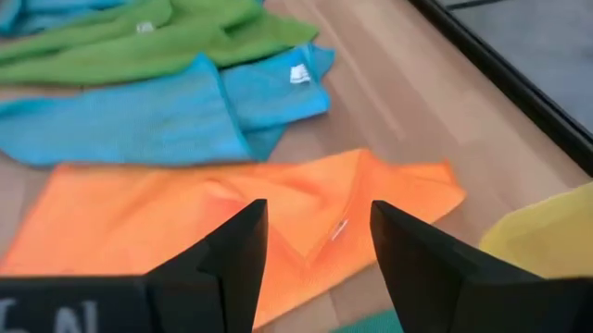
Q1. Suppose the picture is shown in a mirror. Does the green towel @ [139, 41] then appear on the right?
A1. yes

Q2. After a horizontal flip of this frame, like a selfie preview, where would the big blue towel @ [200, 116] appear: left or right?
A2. right

